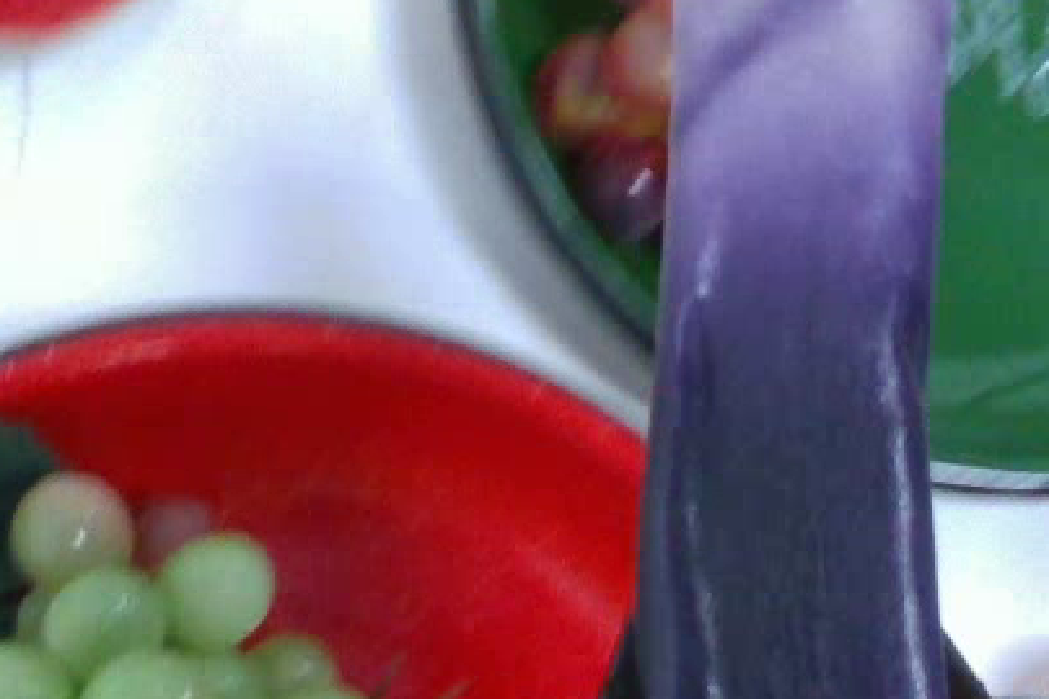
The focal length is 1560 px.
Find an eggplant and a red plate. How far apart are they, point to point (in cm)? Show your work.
Eggplant: pixel (788, 625), depth ~ 15.4 cm
Red plate: pixel (444, 503), depth ~ 31.9 cm
Gap in the image plane ~ 4.3 cm
Depth gap = 31.9 - 15.4 = 16.5 cm
Distance = sqrt(gap in the image plane**2 + depth gap**2) = sqrt(4.3**2 + 16.5**2) = 17.1 cm
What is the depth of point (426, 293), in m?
0.34
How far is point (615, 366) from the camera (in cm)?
34.3
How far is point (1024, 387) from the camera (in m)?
0.34
